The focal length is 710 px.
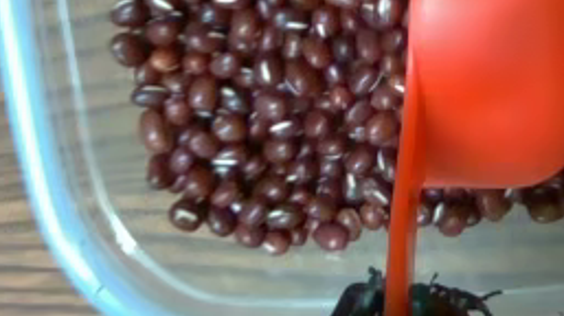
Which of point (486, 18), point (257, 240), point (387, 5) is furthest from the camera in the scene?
point (257, 240)

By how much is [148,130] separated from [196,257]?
2.98 inches

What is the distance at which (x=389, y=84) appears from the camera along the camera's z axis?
143mm

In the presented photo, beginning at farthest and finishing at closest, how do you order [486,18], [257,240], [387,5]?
[257,240]
[387,5]
[486,18]

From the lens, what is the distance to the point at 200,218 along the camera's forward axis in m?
0.161

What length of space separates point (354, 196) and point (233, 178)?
26mm

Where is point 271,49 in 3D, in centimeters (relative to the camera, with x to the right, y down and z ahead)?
(-0.2, -2.3, 15.0)

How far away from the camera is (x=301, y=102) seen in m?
0.152

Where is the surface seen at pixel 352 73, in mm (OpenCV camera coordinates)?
(15, -17, 146)

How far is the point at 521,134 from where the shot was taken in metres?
0.101

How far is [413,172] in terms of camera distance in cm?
9.6

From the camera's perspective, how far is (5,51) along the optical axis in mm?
143

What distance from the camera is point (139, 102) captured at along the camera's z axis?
15.9 centimetres

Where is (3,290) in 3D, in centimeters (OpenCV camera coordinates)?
(-8.7, 4.1, 25.7)

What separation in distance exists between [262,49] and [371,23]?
2.4cm

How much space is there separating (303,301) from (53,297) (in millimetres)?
85

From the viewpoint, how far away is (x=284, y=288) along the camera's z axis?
0.710ft

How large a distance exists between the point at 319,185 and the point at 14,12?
0.229ft

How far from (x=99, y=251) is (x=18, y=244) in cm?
11.4

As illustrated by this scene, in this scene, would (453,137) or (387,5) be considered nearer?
(453,137)

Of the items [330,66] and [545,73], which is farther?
[330,66]

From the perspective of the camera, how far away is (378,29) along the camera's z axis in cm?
14.1
